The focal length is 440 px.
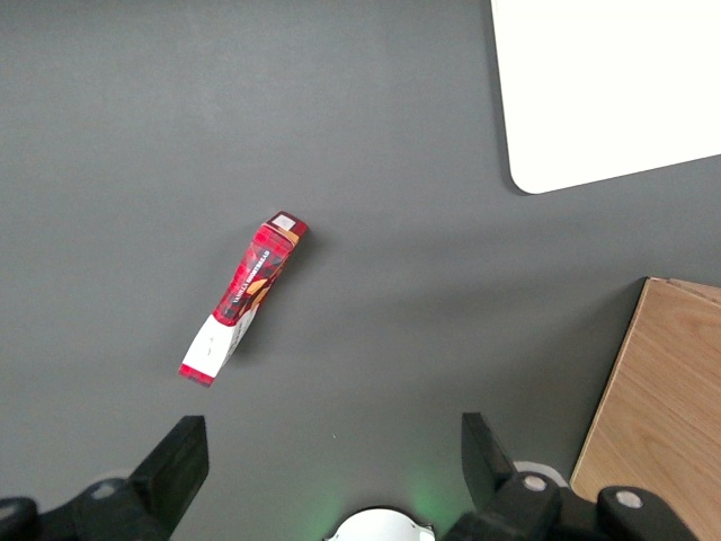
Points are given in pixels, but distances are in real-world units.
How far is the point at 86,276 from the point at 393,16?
0.51 metres

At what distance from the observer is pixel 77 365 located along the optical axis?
24.18 inches

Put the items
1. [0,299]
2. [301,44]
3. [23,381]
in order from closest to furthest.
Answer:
1. [301,44]
2. [0,299]
3. [23,381]

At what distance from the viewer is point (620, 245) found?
1.928 ft

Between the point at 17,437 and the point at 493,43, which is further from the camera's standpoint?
the point at 17,437

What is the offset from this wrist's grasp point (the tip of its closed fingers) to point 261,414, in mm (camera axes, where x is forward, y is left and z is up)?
(484, 139, -152)

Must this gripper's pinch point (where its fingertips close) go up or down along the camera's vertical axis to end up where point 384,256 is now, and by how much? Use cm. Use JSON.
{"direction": "up", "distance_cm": 7.9}

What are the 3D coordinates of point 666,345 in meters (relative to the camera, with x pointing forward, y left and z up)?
(0.556, -0.388, -0.088)

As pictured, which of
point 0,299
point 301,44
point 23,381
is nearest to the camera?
point 301,44

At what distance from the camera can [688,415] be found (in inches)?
20.11

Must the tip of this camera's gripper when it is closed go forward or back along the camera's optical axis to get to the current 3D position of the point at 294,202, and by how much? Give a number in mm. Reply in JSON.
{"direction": "forward", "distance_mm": 393}

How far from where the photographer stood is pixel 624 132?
21.36 inches

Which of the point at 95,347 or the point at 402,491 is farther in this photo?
the point at 402,491

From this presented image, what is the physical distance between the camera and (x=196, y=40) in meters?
0.50

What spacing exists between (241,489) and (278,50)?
2.085ft

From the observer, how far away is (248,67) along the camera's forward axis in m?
0.51

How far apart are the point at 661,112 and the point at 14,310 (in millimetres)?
879

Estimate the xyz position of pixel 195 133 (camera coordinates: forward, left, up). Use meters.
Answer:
(0.527, 0.204, 0.173)

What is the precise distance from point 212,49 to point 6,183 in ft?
1.01

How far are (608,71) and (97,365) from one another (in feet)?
2.54

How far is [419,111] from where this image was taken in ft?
1.73

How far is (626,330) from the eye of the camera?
626mm

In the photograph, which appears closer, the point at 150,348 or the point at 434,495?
the point at 150,348

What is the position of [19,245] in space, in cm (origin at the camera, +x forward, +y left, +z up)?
(56.1, 44.4, 4.0)

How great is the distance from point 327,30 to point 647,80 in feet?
1.27

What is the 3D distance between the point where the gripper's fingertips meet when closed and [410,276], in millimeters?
438

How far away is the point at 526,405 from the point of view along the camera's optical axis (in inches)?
25.98
